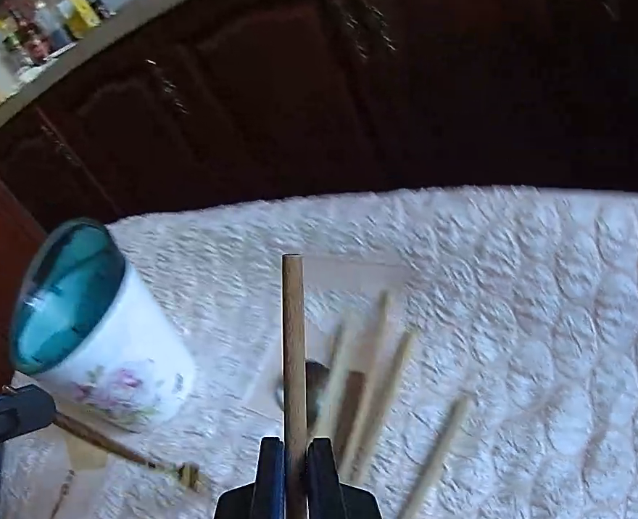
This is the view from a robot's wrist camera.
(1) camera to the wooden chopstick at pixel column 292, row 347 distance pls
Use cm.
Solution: 13.5 cm
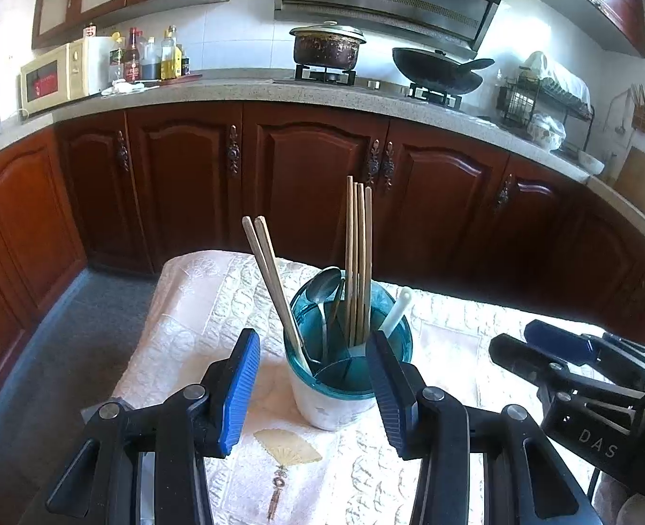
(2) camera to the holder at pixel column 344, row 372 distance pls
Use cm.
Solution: 26.1 cm
